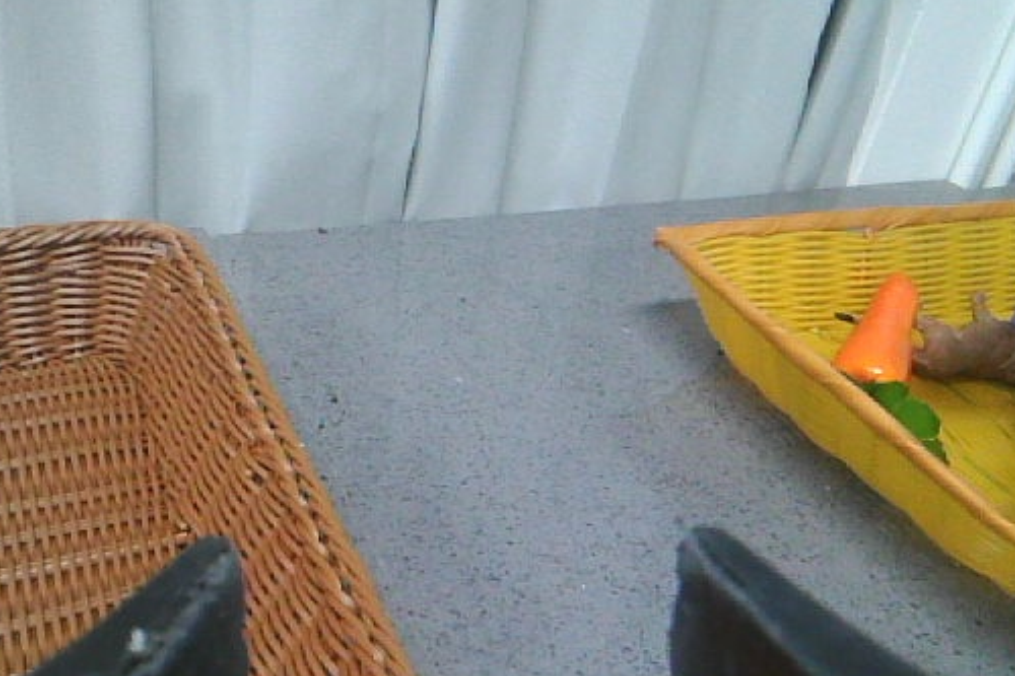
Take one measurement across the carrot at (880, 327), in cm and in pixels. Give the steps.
True span: about 3.2 cm
Edges: (863, 316), (912, 349)
Span in the image = sqrt((912 - 863)^2 + (349 - 316)^2) = 59 px
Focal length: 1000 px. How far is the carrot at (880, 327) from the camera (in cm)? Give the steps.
Depth = focal length * true span / span in the image = 1000 * 3.2 / 59 = 54.2 cm
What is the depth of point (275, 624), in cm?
33.0
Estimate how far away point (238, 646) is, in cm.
10.2
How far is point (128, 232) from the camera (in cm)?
47.0
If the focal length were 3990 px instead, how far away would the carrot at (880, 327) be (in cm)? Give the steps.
Depth = focal length * true span / span in the image = 3990 * 3.2 / 59 = 216.4 cm
